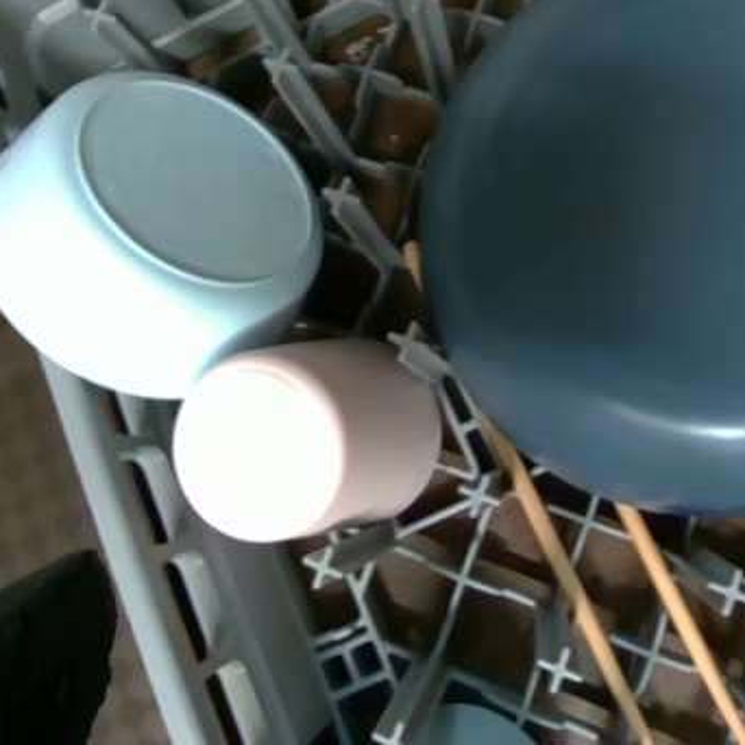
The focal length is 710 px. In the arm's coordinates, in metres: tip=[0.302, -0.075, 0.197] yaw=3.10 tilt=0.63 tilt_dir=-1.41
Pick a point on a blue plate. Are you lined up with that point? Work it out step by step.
Blue plate: at (730, 223)
Going straight down, the gripper lands at: (512, 523)
Gap right in the picture ~ 0.067 m
Gap up in the picture ~ 0.089 m
Picture right, in the arm's axes = (cos(yaw), sin(yaw)) = (cos(3.10), sin(3.10)) = (-0.999, 0.042)
Picture up, in the arm's axes = (-sin(yaw), cos(yaw)) = (-0.042, -0.999)
Move = gap right * picture right + gap up * picture up = 0.067 * (-0.999, 0.042) + 0.089 * (-0.042, -0.999) = (-0.071, -0.086) m
Target = tip + move = (0.302, -0.075) + (-0.071, -0.086) = (0.231, -0.161) m
Length of the move = sqrt((-0.071)**2 + (-0.086)**2) = 0.112 m
Lined up (within 0.02 m)? 0.112 >= 0.02, so no
